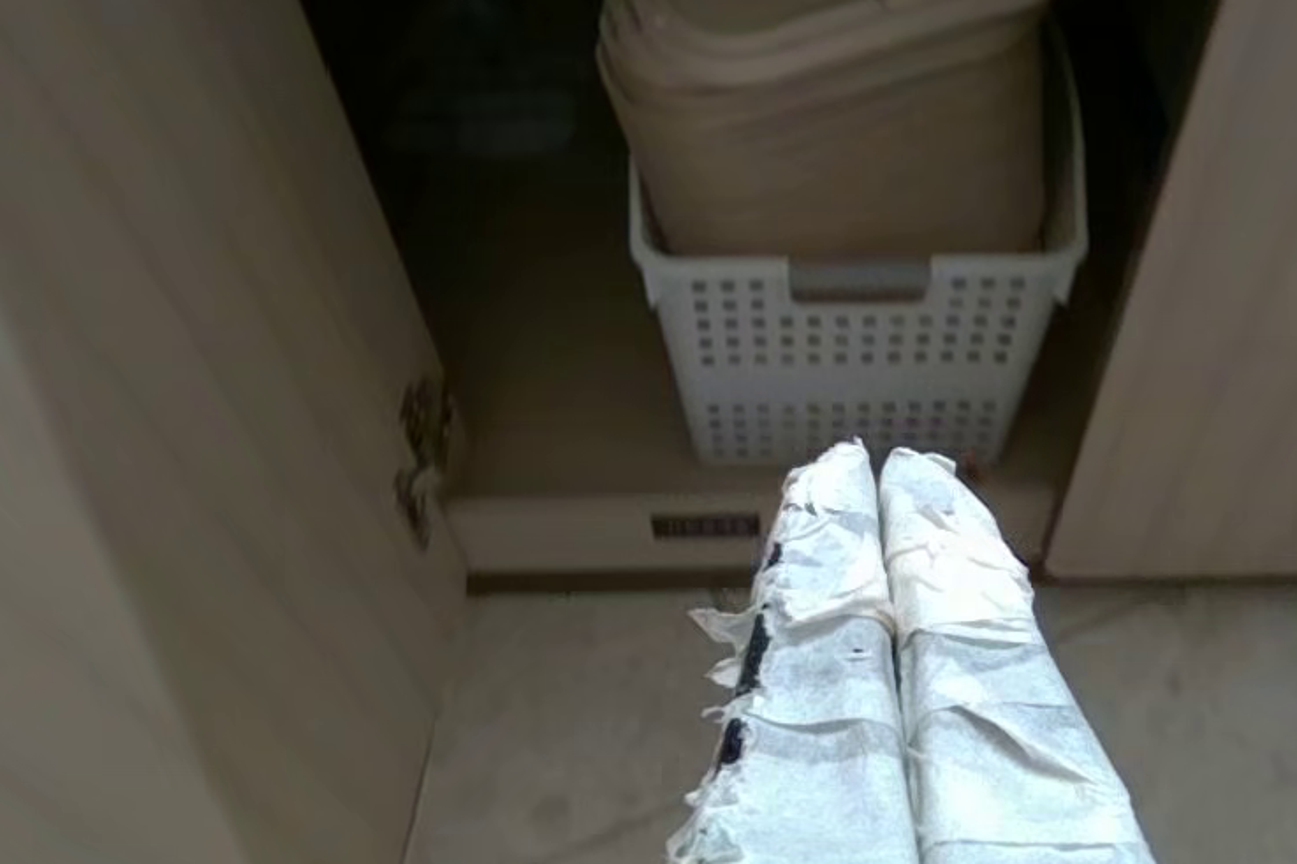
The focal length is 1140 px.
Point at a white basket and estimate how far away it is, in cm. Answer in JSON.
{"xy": [875, 349], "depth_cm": 69.3}
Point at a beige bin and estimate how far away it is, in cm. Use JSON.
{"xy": [820, 55], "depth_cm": 55.5}
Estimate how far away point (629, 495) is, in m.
0.743
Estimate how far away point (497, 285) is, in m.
0.905
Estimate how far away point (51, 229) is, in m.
0.375
